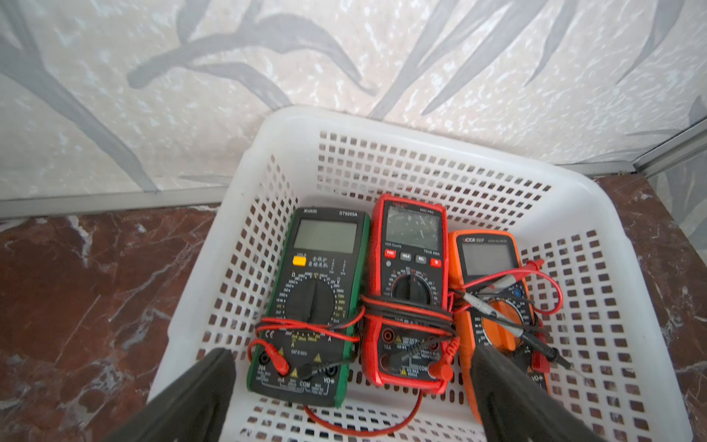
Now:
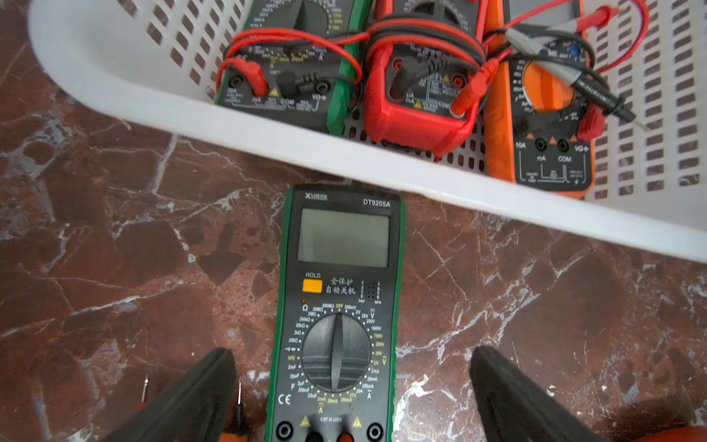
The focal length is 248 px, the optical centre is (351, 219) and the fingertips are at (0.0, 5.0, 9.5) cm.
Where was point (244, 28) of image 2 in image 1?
[271, 302]
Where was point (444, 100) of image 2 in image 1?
[423, 364]
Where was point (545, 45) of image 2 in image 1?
[494, 302]
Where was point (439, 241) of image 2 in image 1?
out of view
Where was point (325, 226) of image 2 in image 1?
out of view
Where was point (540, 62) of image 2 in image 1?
[492, 319]
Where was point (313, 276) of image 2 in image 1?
out of view
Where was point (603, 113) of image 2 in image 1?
[547, 359]
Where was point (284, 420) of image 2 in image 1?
out of view
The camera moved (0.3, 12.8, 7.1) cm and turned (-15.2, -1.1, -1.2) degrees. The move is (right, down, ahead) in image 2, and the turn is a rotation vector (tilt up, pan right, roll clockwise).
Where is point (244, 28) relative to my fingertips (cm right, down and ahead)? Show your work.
Match in image 1: (271, 302)
Lens distortion: small, but non-square pixels can throw off triangulation
Depth by eye ≈ 16.7 cm
Right of the camera ≈ -7.2 cm
Down from the camera ≈ -12.1 cm
Offset = (right, down, depth) − fingertips = (-7.2, -12.1, 16.7) − (0.0, 5.0, 9.5) = (-7.2, -17.1, 7.2) cm
Between the fingers? no
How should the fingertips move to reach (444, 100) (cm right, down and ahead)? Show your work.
Match in image 1: (423, 364)
Lens distortion: small, but non-square pixels can throw off triangulation
Depth by eye ≈ 15.7 cm
Right of the camera ≈ 5.9 cm
Down from the camera ≈ -7.0 cm
Offset = (right, down, depth) − fingertips = (5.9, -7.0, 15.7) − (0.0, 5.0, 9.5) = (5.9, -12.0, 6.2) cm
Between the fingers? no
